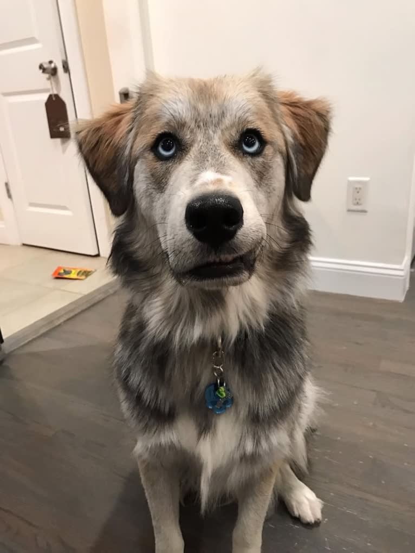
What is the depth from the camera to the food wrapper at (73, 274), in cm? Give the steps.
Edges: (53, 272), (92, 274)
True size parallel to the image plane ≈ 25.2 cm
Size in the image = √((92 − 53)² + (274 − 272)²) = 39 px
Focal length ≈ 460 px
Distance from the camera = focal length × true size ÷ size in the image = 460 × 25.2 ÷ 39 = 297.2 cm
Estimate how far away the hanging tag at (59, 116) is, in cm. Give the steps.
Edges: (53, 93), (60, 139)
True size parallel to the image plane ≈ 29.6 cm
Size in the image = √((60 − 53)² + (139 − 93)²) = 47 px
Distance from the camera = focal length × true size ÷ size in the image = 460 × 29.6 ÷ 47 = 289.7 cm
